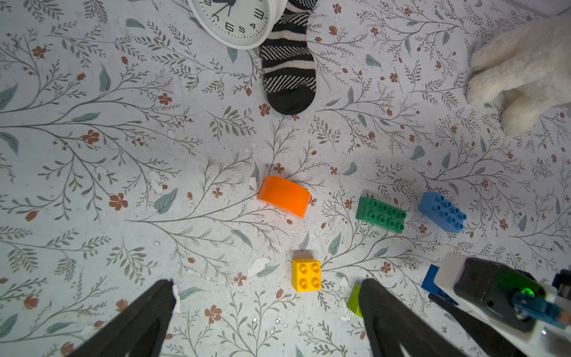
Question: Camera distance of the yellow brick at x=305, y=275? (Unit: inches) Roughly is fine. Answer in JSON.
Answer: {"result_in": 10}

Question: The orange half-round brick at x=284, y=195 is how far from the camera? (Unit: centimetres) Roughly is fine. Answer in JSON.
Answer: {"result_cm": 23}

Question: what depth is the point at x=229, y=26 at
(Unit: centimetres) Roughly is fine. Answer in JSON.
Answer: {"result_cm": 25}

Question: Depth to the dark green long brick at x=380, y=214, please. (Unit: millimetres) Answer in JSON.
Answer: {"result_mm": 282}

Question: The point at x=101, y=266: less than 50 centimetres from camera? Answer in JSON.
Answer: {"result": true}

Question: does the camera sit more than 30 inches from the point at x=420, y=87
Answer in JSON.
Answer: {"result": false}

